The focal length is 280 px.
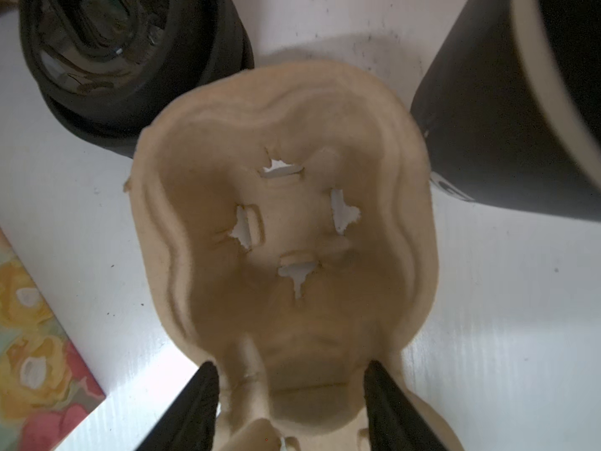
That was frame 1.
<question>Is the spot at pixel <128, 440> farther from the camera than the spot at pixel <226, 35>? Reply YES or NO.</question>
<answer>YES</answer>
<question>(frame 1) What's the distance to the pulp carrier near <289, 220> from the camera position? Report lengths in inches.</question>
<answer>5.5in</answer>
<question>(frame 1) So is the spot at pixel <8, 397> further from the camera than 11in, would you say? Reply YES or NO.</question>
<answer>NO</answer>
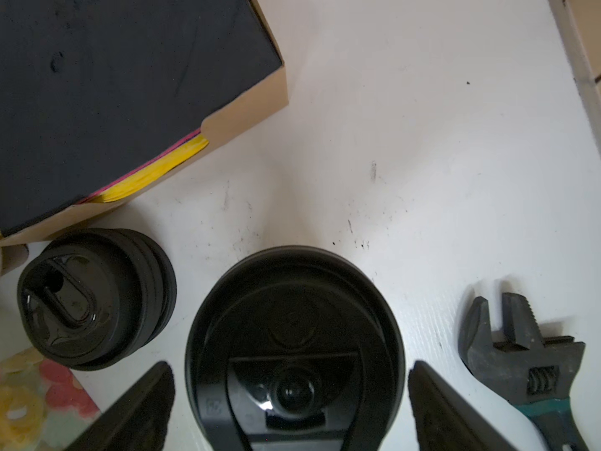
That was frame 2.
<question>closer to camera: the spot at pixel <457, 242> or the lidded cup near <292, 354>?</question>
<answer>The lidded cup near <292, 354></answer>
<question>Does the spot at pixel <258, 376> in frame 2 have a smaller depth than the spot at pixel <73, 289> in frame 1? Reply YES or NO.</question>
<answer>YES</answer>
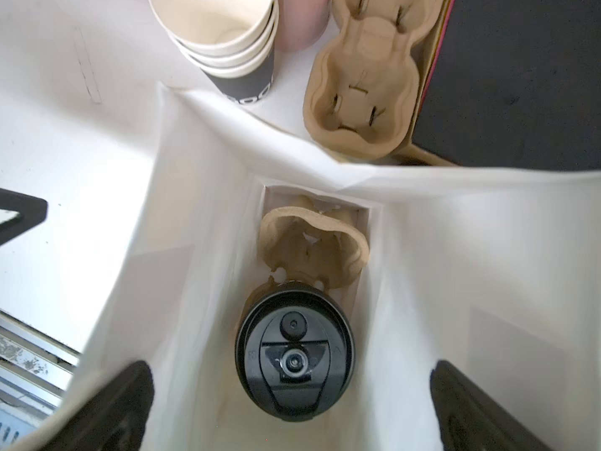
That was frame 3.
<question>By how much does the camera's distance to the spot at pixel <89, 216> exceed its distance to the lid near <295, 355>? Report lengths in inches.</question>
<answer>5.7in</answer>
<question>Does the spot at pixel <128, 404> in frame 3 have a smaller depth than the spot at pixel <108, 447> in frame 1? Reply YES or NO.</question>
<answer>YES</answer>
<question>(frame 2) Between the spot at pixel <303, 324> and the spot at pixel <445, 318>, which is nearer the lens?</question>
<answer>The spot at pixel <303, 324></answer>
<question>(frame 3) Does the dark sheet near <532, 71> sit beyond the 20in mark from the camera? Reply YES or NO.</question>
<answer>NO</answer>
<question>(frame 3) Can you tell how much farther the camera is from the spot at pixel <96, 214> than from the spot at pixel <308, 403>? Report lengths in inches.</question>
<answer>5.6in</answer>
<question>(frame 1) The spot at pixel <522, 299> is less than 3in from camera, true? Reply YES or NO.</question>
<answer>NO</answer>
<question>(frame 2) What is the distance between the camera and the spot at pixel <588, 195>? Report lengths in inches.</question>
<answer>9.2in</answer>
